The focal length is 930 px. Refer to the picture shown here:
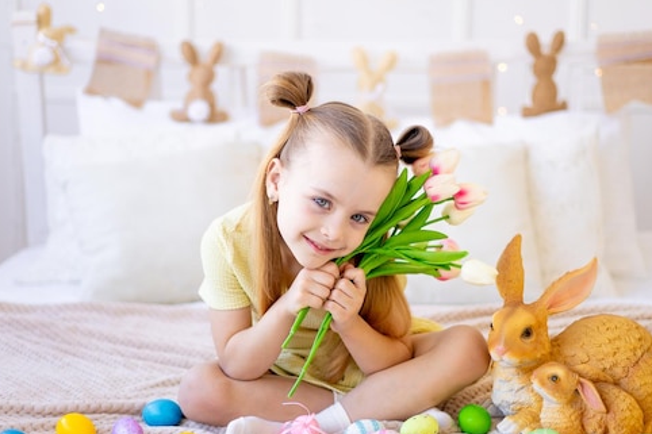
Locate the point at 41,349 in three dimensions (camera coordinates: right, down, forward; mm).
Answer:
(-512, 239, 1689)

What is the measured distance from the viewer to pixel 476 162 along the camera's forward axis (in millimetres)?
2113

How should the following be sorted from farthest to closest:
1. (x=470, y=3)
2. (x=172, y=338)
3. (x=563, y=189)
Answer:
1. (x=470, y=3)
2. (x=563, y=189)
3. (x=172, y=338)

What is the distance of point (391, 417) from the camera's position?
136 cm

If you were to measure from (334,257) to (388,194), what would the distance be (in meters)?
0.12

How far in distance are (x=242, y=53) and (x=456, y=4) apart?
0.75 m

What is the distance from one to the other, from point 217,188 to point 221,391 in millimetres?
826

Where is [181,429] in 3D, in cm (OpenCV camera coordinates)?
(-21, 31, 135)

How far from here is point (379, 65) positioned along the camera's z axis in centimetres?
247

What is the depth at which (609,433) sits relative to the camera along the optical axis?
122 cm

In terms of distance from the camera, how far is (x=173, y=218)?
2.07m

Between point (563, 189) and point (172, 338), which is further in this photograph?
point (563, 189)

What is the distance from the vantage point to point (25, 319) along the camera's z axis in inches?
71.9

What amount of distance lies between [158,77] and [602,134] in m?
1.18

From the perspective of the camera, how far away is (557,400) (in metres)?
1.23

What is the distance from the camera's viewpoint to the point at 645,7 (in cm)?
285

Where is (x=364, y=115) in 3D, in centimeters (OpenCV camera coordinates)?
(5, -14, 127)

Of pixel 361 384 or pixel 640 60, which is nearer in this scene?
pixel 361 384

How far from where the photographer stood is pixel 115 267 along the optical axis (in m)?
2.05

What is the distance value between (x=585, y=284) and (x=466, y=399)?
288mm

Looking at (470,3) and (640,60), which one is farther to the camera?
(470,3)

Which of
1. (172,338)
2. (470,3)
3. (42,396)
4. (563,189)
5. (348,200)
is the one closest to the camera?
(348,200)

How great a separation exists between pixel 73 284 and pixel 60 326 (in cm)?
42
